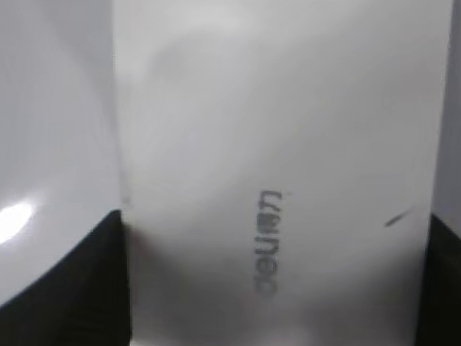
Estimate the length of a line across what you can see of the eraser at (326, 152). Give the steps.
Actual size ≈ 5.9 cm
Endpoints: (122, 152), (437, 152)
Size in the image = 437 − 122 = 315 px
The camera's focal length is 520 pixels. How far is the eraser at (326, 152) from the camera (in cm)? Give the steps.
Distance from the camera = focal length × actual size ÷ size in the image = 520 × 5.9 ÷ 315 = 9.7 cm
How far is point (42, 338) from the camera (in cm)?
7.2
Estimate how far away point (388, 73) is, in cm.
9.0
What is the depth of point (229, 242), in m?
0.098
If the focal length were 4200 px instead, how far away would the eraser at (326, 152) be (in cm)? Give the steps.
Distance from the camera = focal length × actual size ÷ size in the image = 4200 × 5.9 ÷ 315 = 78.7 cm
